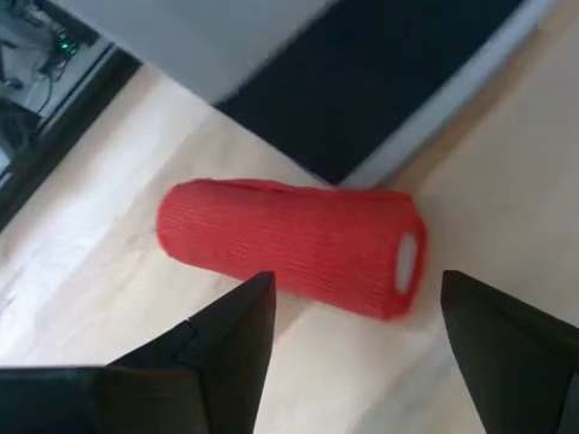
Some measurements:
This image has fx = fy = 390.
Q1. distance camera the surface at (x=458, y=75)
Measure in cm. Leave out the unit.
A1. 13.5

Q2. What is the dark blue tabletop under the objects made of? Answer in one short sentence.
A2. The tabletop isn't dark blue; it is a pale, wood-like colour.

Q3. So is the red cylinder at (x=290, y=247) further from the camera than 5.8 centimeters, would you say? Answer yes or no.
A3. yes

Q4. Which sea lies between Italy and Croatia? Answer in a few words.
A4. The Adriatic Sea

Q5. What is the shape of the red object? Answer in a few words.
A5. Long block with rounded edges

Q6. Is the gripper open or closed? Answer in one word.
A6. Open

